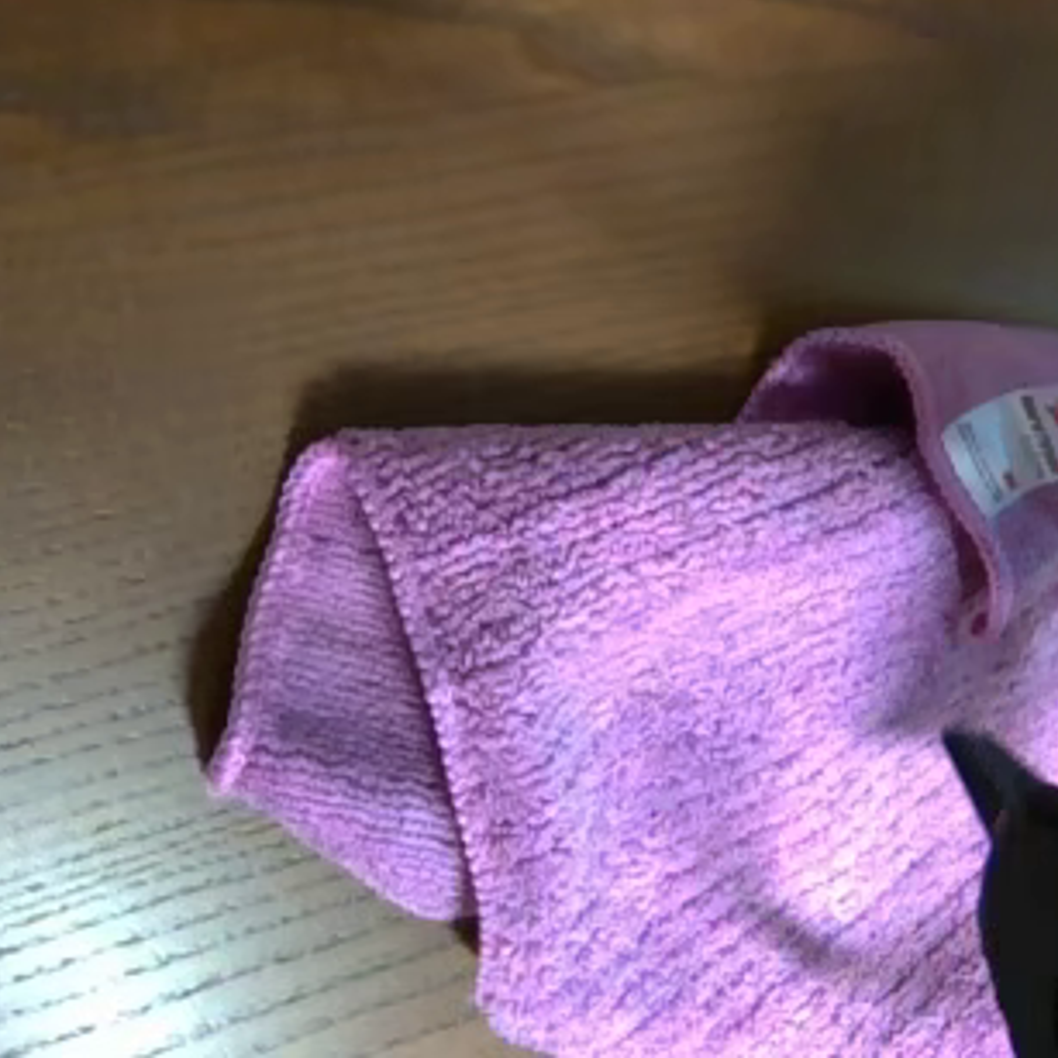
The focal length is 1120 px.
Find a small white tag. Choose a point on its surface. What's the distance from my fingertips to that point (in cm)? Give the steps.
Where the fingertips would meet: at (443, 835), depth ~ 9.5 cm
Small white tag: at (1035, 439), depth ~ 21.9 cm
Ahead = object depth - fingertip depth = 21.9 - 9.5 = 12.4 cm
Right of the fingertips ~ 11.5 cm
Down from the fingertips ~ -3.4 cm
Distance = sqrt(ahead**2 + right**2 + down**2) = sqrt(12.4**2 + 11.5**2 + (-3.4)**2) = 17.3 cm
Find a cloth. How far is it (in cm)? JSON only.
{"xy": [628, 642], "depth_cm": 19.0}
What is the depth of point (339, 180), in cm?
18.4
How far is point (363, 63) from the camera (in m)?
0.183
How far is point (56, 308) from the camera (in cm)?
16.7
